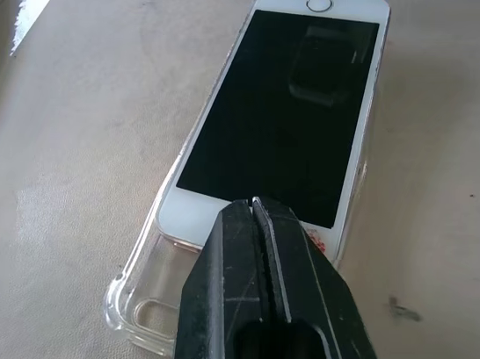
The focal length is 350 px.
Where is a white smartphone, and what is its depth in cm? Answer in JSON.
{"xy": [278, 132], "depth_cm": 11.7}
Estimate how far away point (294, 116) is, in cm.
11.8
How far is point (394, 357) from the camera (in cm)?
8.3
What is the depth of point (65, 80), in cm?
15.9
